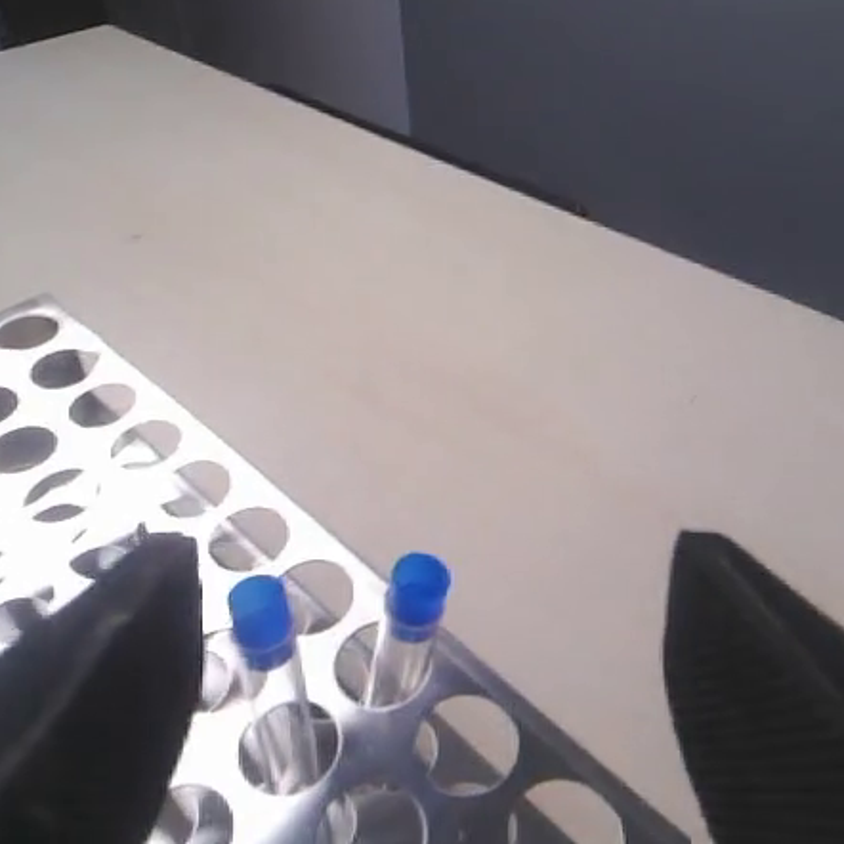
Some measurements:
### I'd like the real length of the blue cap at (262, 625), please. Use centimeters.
~1.9 cm

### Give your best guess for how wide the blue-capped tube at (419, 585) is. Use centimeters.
~1.1 cm

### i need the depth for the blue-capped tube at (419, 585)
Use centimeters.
~18.3 cm

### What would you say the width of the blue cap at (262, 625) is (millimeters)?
~11 mm

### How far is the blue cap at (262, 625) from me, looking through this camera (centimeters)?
~18.1 cm

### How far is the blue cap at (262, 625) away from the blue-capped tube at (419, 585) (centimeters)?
~3.1 cm

